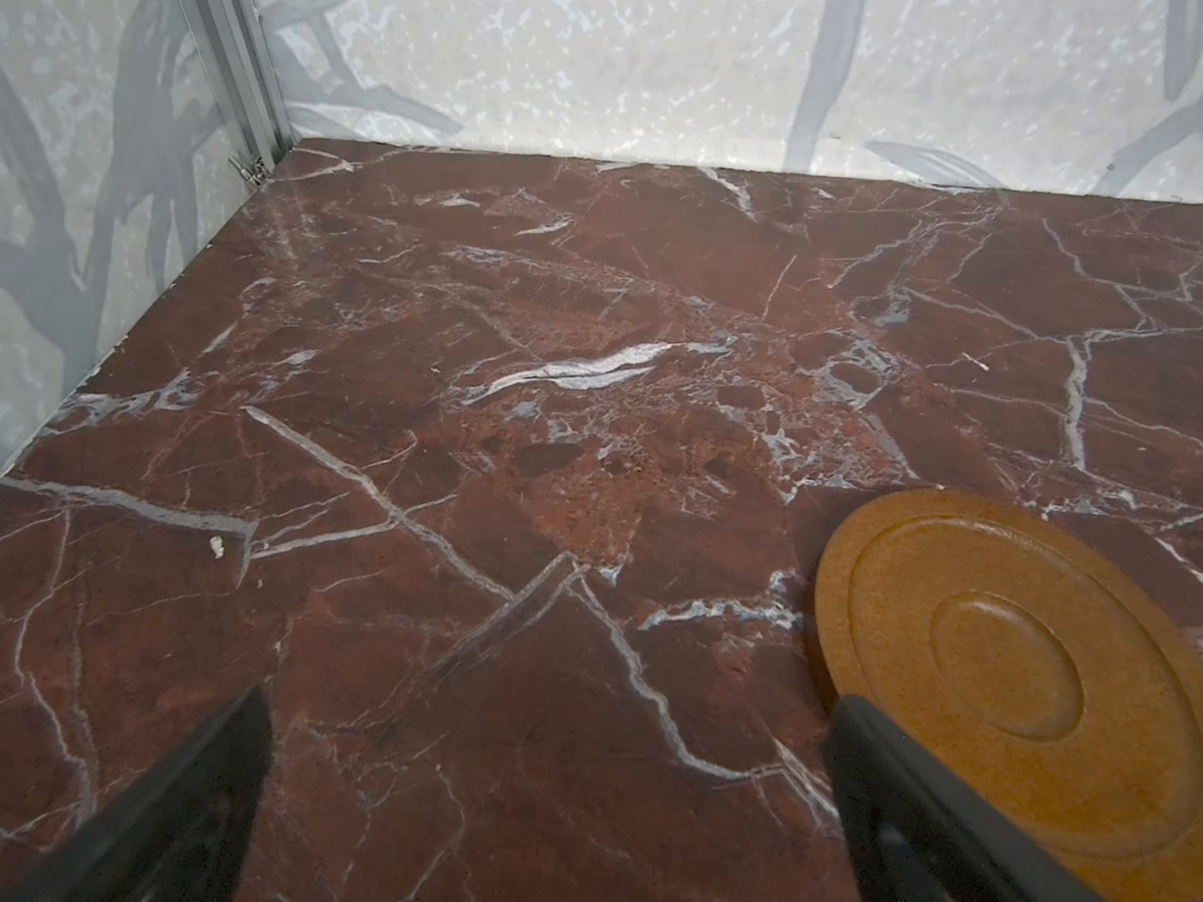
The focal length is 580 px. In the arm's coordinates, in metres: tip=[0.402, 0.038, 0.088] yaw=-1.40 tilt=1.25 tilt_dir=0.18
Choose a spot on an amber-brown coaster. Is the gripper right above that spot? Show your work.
Amber-brown coaster: at (992, 633)
Going straight down, the gripper lands at: (545, 841)
Offset right in the picture ≈ 0.137 m
Offset up in the picture ≈ 0.045 m
Picture right, in the arm's axes = (cos(yaw), sin(yaw)) = (cos(-1.40), sin(-1.40)) = (0.170, -0.985)
Picture up, in the arm's axes = (-sin(yaw), cos(yaw)) = (0.985, 0.170)
Move = offset right * picture right + offset up * picture up = 0.137 * (0.170, -0.985) + 0.045 * (0.985, 0.170) = (0.068, -0.127) m
Goal = tip + move = (0.402, 0.038) + (0.068, -0.127) = (0.470, -0.089) m
Distance to move = sqrt(0.068^2 + (-0.127)^2) = 0.144 m
Lined up (within 0.02 m)? 0.144 >= 0.02, so no
